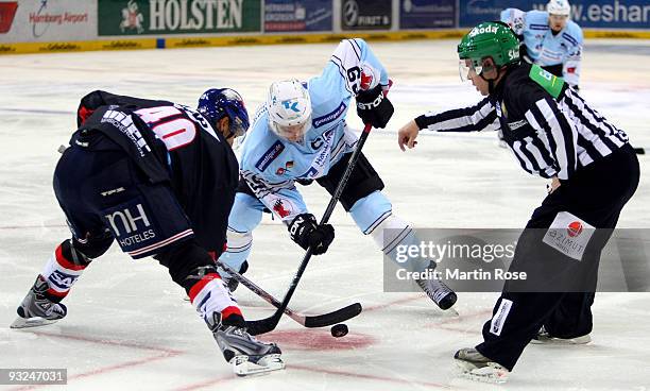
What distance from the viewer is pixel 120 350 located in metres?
8.55

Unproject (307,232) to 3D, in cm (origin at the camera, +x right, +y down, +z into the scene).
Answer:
(-6, 13, 915)

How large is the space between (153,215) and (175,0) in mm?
32083

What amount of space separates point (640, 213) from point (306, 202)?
6.31ft

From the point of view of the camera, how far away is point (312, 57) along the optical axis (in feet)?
120

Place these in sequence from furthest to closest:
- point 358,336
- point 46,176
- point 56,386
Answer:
point 46,176 → point 358,336 → point 56,386

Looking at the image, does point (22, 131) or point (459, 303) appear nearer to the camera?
point (459, 303)

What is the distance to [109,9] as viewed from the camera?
37.7 m

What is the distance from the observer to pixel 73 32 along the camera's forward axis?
1453 inches

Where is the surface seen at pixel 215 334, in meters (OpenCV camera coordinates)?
(-0.34, 0.42, 7.77)

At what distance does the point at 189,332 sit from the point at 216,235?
1109 mm

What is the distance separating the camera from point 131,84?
90.2 feet

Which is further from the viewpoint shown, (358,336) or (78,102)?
(78,102)

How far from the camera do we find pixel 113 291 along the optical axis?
1028cm

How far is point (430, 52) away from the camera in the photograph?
39.4m

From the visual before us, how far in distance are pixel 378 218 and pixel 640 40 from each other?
1456 inches

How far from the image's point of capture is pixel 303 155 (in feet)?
31.4

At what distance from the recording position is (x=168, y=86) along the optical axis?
2712 cm

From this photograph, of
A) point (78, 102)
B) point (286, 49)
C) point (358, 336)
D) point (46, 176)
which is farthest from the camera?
point (286, 49)

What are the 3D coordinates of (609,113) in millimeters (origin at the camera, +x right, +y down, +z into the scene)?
(2593, -751, 23156)

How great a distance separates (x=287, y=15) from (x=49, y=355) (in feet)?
114

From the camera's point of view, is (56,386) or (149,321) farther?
(149,321)

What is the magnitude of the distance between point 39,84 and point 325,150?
1776 centimetres
